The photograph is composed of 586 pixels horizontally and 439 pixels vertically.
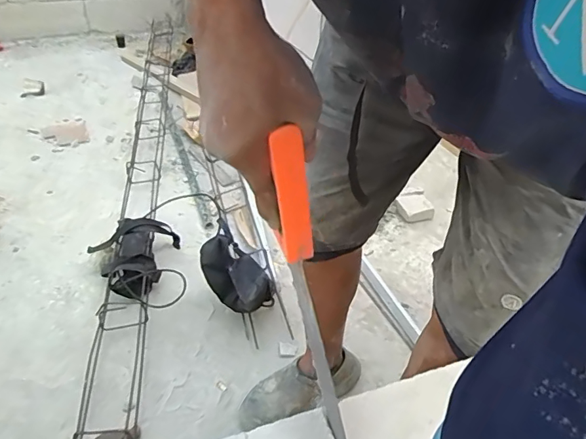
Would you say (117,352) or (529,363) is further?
(117,352)

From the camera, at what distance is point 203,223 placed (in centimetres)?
148.1

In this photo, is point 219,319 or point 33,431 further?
point 219,319

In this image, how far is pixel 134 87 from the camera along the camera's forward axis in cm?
226.1

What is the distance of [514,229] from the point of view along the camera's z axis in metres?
0.466

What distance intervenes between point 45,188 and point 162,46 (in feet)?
4.430

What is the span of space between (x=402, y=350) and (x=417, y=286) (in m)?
0.253

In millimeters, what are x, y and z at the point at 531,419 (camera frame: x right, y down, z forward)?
(59, 50, 111)

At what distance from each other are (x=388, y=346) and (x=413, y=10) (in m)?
1.029

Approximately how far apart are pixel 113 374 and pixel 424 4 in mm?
1071

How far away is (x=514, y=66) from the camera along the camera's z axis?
0.582ft

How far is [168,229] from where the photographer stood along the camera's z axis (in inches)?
52.97

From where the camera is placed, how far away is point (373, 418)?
0.435m

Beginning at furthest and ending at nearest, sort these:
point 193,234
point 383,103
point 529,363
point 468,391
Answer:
point 193,234, point 383,103, point 468,391, point 529,363

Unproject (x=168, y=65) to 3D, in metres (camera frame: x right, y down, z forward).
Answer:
(-0.669, -0.827, 2.386)

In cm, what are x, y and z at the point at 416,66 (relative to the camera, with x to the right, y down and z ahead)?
(6.2, -7.7, 22.4)

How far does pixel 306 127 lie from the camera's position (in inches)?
11.35

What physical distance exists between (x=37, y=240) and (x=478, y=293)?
135.7 centimetres

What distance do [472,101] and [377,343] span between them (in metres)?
1.001

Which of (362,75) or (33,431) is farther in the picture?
(33,431)

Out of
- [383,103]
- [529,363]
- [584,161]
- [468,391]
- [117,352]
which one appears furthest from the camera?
[117,352]

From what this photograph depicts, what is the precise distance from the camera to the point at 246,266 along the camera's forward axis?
3.404ft

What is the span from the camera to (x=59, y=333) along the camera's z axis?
1.147 m
